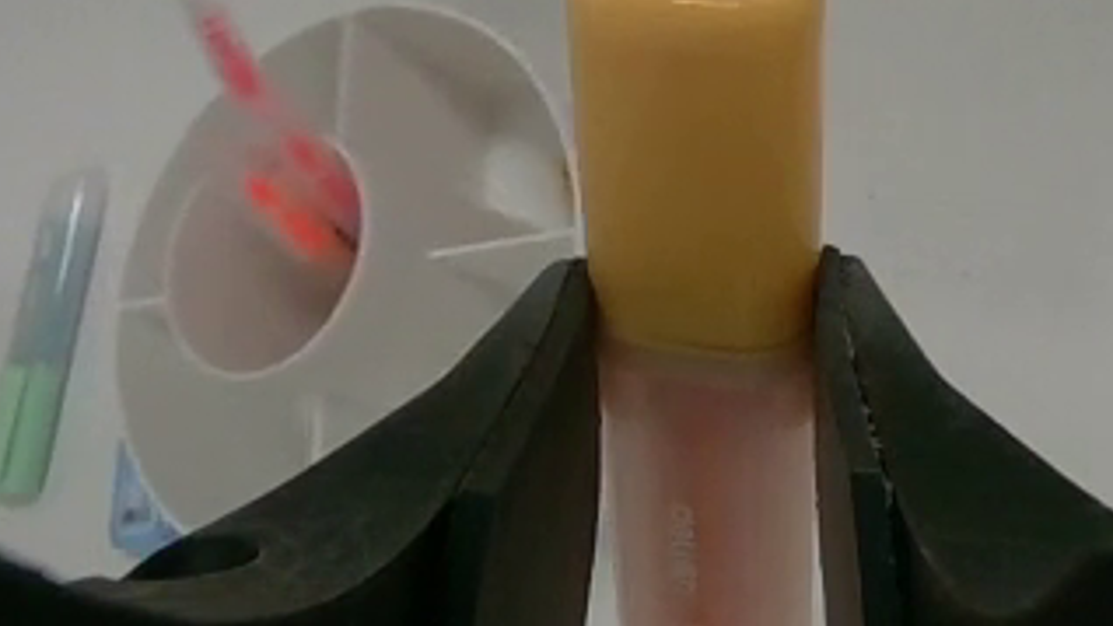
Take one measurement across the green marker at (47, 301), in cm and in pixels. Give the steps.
Physical size ≈ 12.1 cm
Edges: (3, 502), (75, 174)
Size in pixels = √((75 − 3)² + (502 − 174)²) = 336 px
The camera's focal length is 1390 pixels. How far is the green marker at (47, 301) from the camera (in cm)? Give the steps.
Distance = focal length × physical size ÷ size in pixels = 1390 × 12.1 ÷ 336 = 50.1 cm
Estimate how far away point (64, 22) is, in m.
0.57
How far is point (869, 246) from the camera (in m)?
0.39
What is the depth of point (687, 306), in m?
0.13
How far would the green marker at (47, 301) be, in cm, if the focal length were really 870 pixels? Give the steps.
Distance = focal length × physical size ÷ size in pixels = 870 × 12.1 ÷ 336 = 31.3 cm
